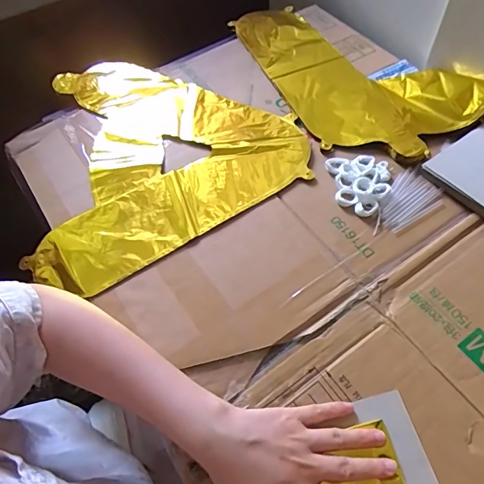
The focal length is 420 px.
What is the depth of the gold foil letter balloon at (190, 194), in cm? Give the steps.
Edges: (21, 268), (306, 135)
Actual span ≈ 43.0 cm
Span in the image = √((306 − 21)² + (268 − 135)²) = 315 px
Depth = focal length × actual span / span in the image = 420 × 43.0 / 315 = 57.3 cm
